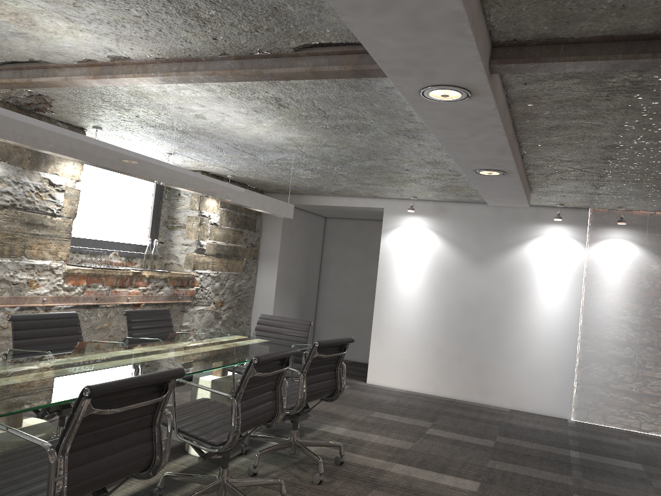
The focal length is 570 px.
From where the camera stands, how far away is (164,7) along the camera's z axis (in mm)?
2088

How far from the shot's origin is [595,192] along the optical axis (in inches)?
194

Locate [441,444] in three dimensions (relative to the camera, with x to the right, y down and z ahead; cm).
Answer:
(86, 152, 445)

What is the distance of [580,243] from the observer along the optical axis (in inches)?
231

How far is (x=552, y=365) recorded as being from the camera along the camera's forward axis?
587 centimetres

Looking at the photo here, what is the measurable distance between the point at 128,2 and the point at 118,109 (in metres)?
1.74

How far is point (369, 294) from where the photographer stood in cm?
807

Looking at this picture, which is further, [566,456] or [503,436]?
[503,436]

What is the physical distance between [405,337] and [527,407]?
1.46m

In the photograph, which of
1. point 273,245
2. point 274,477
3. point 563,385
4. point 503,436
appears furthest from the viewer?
point 273,245

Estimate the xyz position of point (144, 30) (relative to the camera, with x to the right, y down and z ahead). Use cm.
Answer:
(-76, -88, 233)

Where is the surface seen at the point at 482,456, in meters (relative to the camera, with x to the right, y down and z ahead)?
(1.12, 1.54, 4.23)

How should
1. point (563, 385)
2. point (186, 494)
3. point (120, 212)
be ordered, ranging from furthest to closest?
1. point (563, 385)
2. point (120, 212)
3. point (186, 494)

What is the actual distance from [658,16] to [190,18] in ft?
5.26

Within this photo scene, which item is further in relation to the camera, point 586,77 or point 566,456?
point 566,456

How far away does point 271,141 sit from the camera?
419 cm

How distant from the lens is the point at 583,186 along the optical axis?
4.71 metres

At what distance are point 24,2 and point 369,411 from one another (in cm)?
423

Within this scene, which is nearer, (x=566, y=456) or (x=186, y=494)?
(x=186, y=494)

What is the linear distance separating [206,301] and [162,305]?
0.75m

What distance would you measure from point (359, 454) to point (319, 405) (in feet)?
4.31

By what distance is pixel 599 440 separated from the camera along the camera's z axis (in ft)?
8.57

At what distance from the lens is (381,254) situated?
6.63 meters
